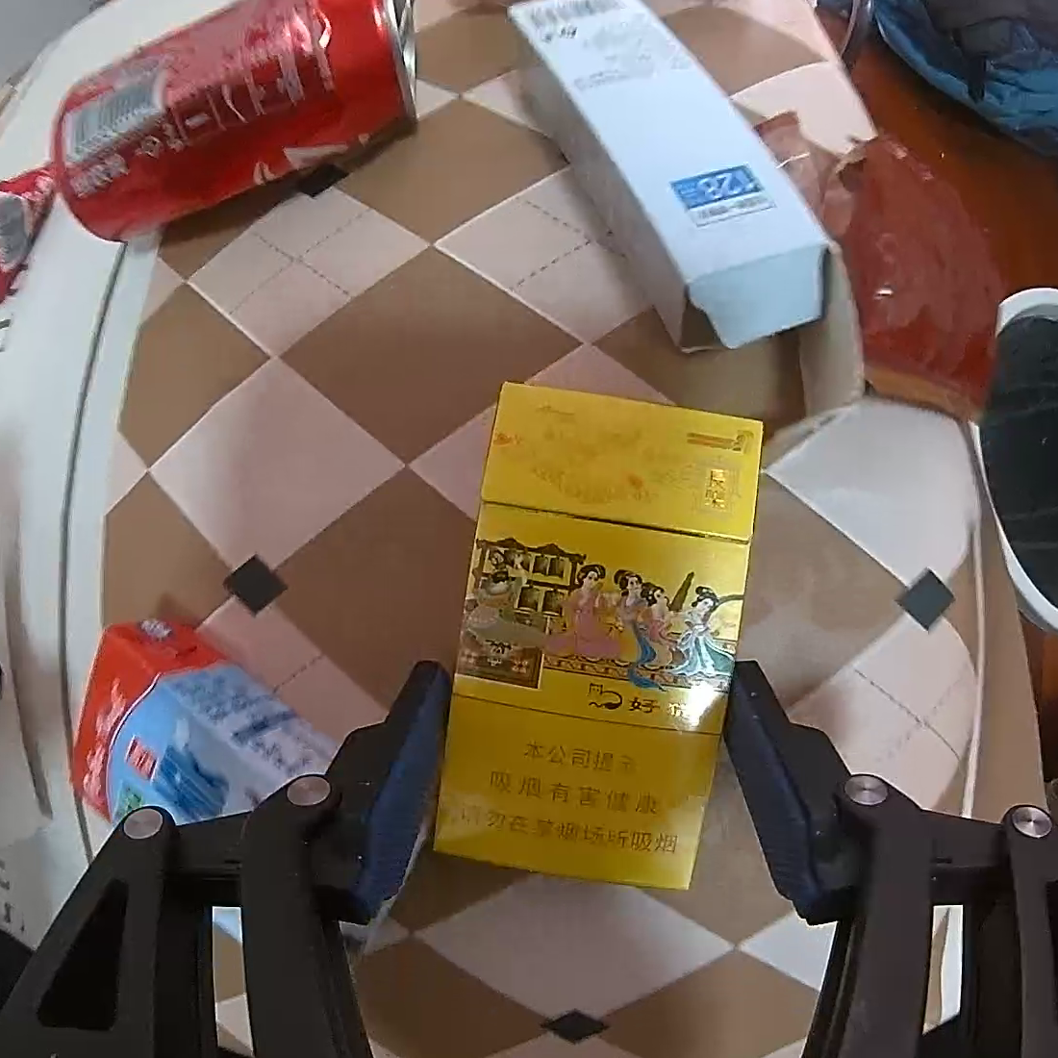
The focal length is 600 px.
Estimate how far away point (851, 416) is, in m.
0.14
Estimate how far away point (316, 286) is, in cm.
14.6
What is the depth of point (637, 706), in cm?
10.9
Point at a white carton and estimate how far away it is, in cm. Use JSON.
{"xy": [720, 239], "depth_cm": 11.2}
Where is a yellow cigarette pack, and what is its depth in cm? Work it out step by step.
Position in the image: (602, 600)
Edges: (461, 617), (733, 659)
Apparent size = √((733 - 461)² + (659 - 617)²) = 275 px
Physical size ≈ 5.3 cm
Depth = focal length · physical size / apparent size = 600 · 5.3 / 275 = 11.6 cm
